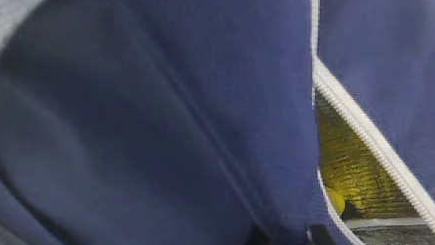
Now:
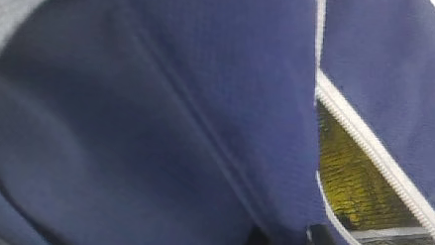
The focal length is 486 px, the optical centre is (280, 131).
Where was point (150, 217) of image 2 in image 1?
[151, 208]
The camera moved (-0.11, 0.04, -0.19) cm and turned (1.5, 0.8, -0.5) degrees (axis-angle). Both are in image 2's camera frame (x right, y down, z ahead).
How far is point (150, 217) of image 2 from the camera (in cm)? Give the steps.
Same point in image 1: (151, 208)
Lens distortion: small
With the camera's turn undone = (151, 208) rotated by (-1.5, -0.8, 0.5) degrees = (142, 220)
Disparity in x = 142 - 150 = -8 px, too small to triangulate
Estimated depth: about 11.5 cm
